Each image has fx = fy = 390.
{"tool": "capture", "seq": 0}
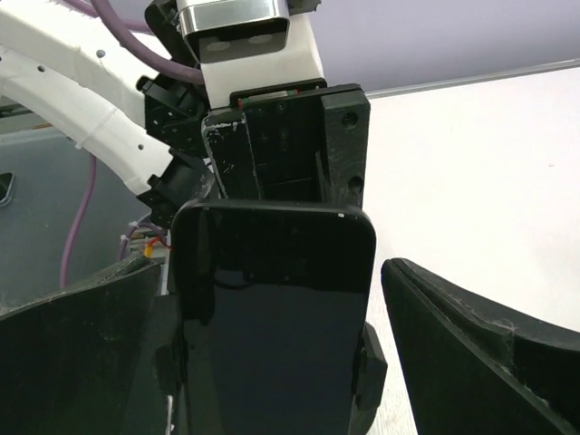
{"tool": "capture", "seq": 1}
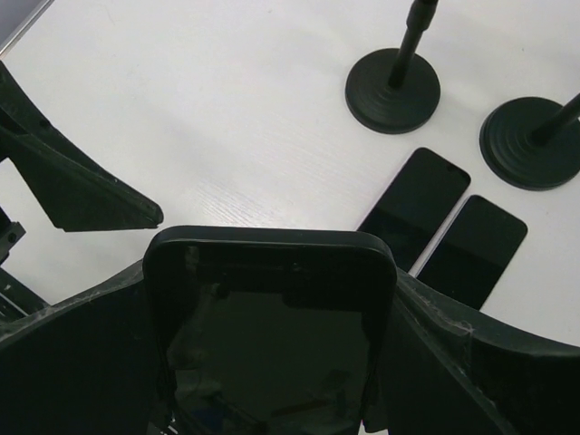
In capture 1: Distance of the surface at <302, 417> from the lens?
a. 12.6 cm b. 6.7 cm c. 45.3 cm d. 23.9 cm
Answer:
a
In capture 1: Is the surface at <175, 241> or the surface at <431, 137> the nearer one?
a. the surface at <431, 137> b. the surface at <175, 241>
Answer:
b
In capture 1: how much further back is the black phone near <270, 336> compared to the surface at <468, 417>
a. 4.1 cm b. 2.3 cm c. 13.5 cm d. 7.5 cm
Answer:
a
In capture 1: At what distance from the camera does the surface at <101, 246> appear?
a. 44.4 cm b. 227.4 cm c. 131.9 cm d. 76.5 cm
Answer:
a
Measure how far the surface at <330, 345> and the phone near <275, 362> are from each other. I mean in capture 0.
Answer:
2.0 cm
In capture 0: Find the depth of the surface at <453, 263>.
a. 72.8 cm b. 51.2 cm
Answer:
b
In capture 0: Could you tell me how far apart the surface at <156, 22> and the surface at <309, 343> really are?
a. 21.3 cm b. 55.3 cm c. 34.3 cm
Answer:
a
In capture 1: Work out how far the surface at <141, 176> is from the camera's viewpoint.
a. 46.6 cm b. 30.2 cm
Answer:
a
